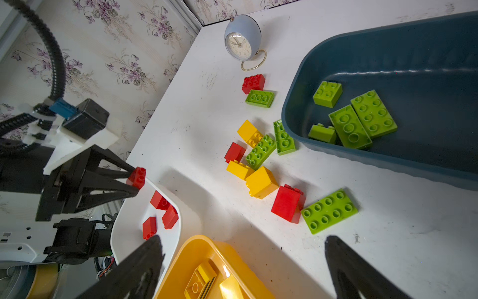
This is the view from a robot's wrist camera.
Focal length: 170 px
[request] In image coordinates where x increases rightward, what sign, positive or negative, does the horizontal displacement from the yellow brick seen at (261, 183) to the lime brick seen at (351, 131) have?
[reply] Positive
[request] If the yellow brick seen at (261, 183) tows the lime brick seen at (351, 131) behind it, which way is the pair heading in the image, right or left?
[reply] Left
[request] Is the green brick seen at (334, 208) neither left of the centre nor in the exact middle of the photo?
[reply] Yes
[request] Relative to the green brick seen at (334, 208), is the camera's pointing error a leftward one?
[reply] Yes
